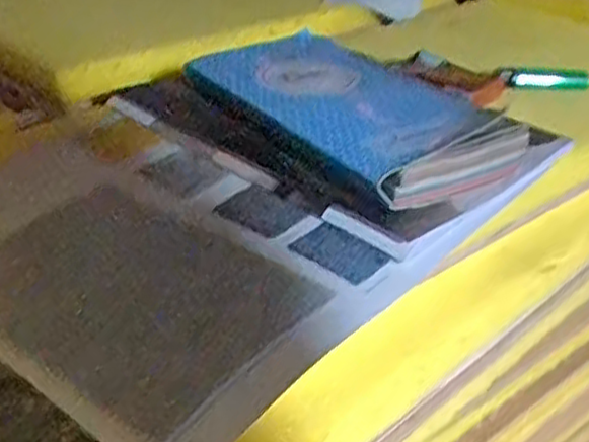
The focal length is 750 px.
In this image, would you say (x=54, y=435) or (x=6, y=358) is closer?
(x=54, y=435)

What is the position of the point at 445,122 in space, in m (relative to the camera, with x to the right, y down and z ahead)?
(0.092, -0.061, 0.457)

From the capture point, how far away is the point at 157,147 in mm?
534

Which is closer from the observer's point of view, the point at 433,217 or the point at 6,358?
the point at 6,358

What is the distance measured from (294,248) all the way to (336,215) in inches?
1.37

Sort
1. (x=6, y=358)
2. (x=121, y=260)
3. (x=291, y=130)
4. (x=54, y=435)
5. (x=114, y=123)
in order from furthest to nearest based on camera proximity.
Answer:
(x=114, y=123) > (x=291, y=130) > (x=121, y=260) > (x=6, y=358) > (x=54, y=435)

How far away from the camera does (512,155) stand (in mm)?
459

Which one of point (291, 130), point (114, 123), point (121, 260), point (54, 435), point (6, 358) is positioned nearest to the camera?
point (54, 435)

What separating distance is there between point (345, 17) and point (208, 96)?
0.507 meters

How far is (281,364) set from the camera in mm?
380

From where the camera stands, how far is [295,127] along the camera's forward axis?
48.8 centimetres

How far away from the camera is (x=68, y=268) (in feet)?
1.447

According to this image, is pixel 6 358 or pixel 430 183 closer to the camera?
pixel 6 358

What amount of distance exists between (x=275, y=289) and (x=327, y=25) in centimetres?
71.6

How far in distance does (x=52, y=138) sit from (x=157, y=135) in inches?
3.14

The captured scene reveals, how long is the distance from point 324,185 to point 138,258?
11.9cm

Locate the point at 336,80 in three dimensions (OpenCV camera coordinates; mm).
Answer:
(30, -101, 539)

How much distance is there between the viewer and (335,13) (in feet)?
3.365

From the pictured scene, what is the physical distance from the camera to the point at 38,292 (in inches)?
16.80

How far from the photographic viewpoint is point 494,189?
0.456 metres

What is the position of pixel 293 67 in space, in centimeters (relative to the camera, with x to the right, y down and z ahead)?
(-0.1, -11.4, 56.1)

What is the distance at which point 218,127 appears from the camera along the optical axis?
0.528 meters

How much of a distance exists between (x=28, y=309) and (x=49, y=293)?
0.55 inches
